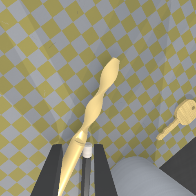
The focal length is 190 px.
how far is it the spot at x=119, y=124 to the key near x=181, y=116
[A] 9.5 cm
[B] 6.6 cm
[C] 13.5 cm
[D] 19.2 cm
B

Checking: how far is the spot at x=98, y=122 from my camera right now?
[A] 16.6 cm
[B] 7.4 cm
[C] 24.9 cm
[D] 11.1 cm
A

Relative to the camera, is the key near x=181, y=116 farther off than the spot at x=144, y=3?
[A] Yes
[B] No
A

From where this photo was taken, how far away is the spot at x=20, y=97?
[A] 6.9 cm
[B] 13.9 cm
B

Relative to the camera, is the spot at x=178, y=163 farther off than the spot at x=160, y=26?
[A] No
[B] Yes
B

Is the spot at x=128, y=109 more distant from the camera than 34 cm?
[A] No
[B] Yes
A

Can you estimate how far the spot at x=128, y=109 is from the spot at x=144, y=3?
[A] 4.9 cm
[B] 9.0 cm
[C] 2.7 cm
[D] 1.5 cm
B

